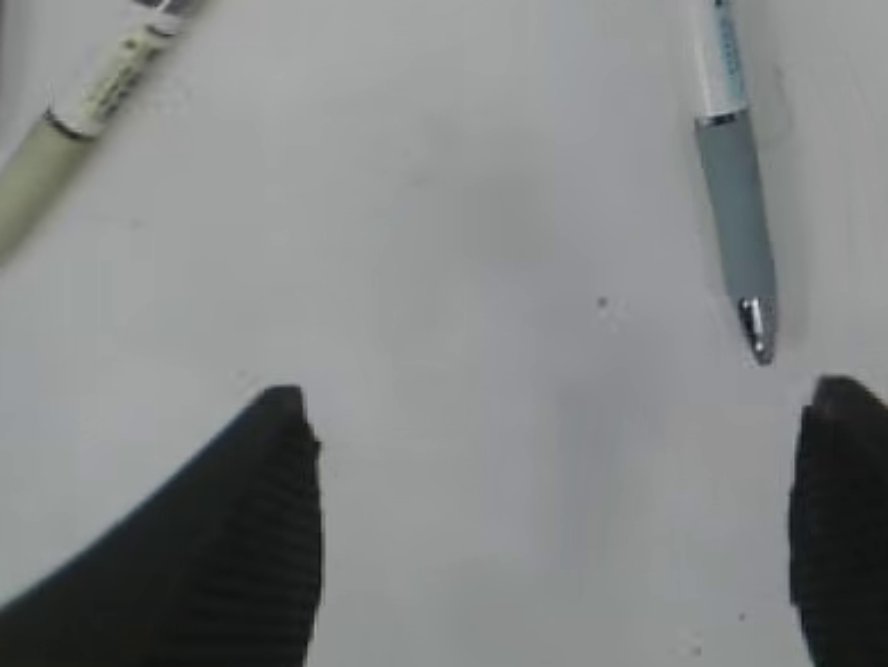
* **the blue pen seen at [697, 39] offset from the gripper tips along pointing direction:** 12.2 cm.
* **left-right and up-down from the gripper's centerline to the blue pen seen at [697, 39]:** Right by 3.3 cm and up by 0.4 cm.
